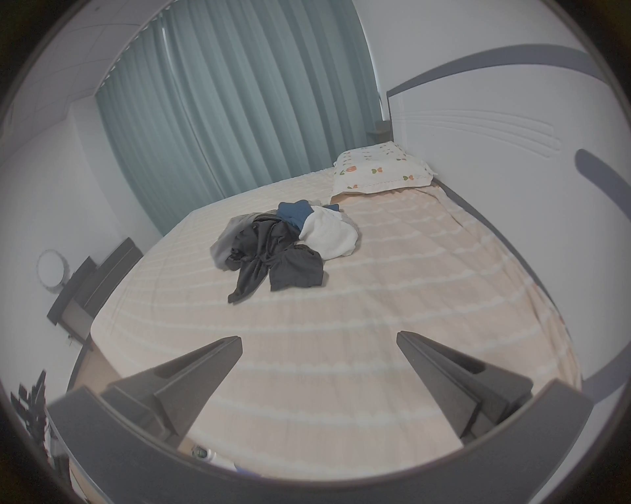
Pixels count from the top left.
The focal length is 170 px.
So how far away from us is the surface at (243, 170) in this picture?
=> From the viewpoint of this photo, the surface at (243, 170) is 1.521 metres away.
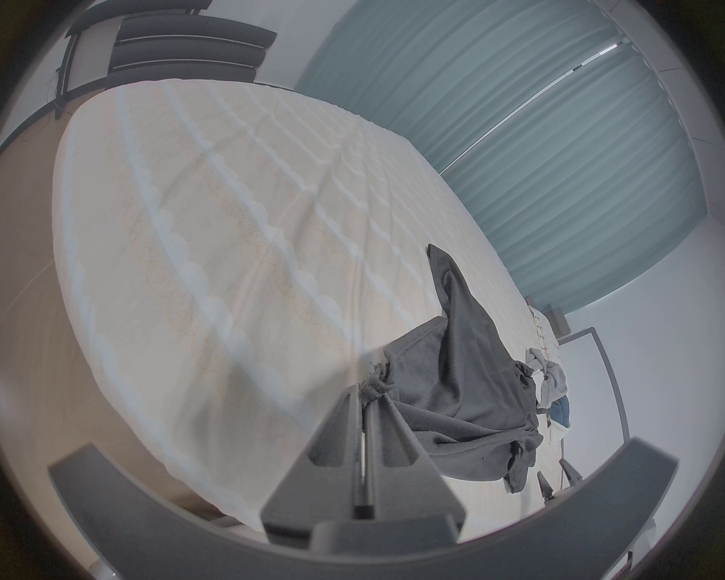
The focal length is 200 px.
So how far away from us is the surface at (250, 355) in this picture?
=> From the viewpoint of this photo, the surface at (250, 355) is 0.108 metres away.
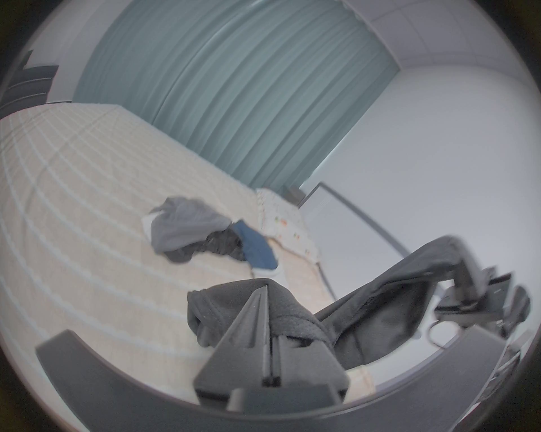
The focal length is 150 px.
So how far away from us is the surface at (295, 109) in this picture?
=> From the viewpoint of this photo, the surface at (295, 109) is 1.241 metres away.
